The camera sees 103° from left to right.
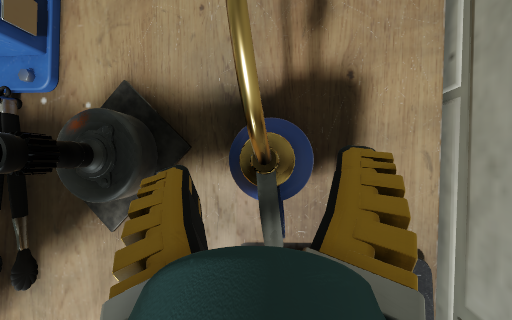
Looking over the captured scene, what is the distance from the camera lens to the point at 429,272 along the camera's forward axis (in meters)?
0.216

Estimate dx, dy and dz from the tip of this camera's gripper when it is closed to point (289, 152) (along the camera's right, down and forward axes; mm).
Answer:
(19, -19, 24)

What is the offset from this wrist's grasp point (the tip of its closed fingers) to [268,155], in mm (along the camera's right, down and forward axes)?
(3, -17, -1)

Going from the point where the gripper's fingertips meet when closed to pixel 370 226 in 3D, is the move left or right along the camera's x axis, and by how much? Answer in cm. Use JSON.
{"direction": "right", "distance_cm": 3.2}

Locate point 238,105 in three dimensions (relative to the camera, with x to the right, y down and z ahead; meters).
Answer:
(-0.022, -0.069, 0.260)

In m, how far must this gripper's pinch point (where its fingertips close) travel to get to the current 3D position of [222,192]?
0.155

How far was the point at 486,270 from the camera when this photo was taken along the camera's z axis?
18.2cm

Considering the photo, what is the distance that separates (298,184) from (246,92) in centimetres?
10.9

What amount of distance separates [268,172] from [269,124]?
0.063 m

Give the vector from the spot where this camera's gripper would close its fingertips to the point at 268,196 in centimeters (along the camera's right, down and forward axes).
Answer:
(0.4, 0.8, 0.7)

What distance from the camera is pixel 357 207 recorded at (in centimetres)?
7.1

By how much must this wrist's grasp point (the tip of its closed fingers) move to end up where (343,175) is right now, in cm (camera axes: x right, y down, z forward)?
(3.4, -0.7, -2.8)

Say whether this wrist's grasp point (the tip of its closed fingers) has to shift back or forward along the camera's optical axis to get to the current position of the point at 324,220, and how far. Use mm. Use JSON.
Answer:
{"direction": "back", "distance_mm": 46}

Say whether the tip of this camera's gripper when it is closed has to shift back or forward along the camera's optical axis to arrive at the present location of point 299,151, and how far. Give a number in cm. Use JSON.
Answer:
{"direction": "forward", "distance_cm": 4.9}

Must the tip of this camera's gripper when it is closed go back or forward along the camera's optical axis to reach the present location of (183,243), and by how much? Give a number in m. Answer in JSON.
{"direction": "back", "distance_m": 0.046}

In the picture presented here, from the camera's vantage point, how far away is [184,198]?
3.71 inches

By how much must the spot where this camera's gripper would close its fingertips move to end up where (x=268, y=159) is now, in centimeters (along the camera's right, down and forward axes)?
(0.4, -1.4, 0.2)

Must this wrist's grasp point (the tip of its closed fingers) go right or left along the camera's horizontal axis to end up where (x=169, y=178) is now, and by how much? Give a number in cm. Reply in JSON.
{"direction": "left", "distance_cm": 4.9}

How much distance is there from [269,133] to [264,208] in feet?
0.171

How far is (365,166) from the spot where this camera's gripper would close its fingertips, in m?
0.053
